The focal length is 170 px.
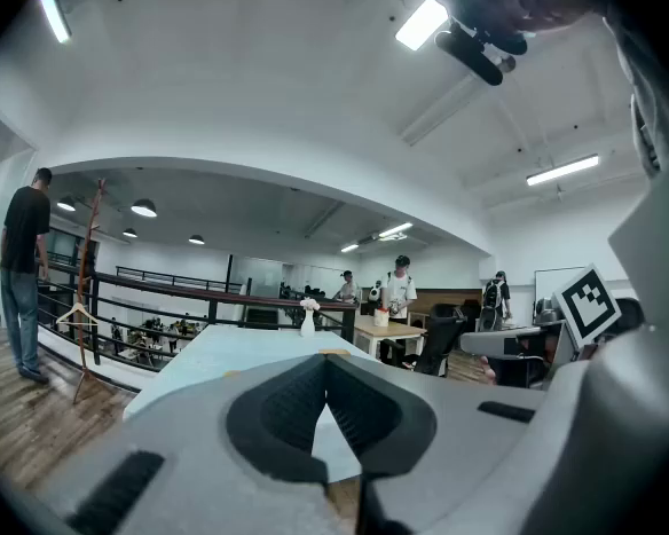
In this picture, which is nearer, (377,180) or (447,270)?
(377,180)

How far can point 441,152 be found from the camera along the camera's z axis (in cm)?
237.9

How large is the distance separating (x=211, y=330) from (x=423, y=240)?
5.564 m

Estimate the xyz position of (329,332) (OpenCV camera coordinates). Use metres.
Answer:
(-0.040, 0.551, 1.401)

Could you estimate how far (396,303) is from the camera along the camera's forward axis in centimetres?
242.7

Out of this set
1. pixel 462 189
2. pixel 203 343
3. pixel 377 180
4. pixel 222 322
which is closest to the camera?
pixel 203 343

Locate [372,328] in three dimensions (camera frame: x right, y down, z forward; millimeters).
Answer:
(432, 675, 1854)

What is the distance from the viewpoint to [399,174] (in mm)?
2112

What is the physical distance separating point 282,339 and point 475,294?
4290 millimetres

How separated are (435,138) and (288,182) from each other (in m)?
2.421

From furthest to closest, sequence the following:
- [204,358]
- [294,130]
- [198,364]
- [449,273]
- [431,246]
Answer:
[431,246]
[449,273]
[294,130]
[204,358]
[198,364]

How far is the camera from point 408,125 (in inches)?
79.94

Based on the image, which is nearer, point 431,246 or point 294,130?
point 294,130

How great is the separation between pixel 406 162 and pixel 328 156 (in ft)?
4.164

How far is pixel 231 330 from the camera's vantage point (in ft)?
3.470

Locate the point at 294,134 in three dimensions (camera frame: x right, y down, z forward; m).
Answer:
(-0.406, -1.441, 1.570)

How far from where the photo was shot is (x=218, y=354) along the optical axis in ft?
2.153

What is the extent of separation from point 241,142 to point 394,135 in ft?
7.046

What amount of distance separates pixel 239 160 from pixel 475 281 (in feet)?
16.239

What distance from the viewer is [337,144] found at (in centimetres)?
177.1

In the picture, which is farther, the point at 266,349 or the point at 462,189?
the point at 462,189

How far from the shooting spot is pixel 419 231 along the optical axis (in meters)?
4.926

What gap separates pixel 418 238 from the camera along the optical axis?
5026 mm
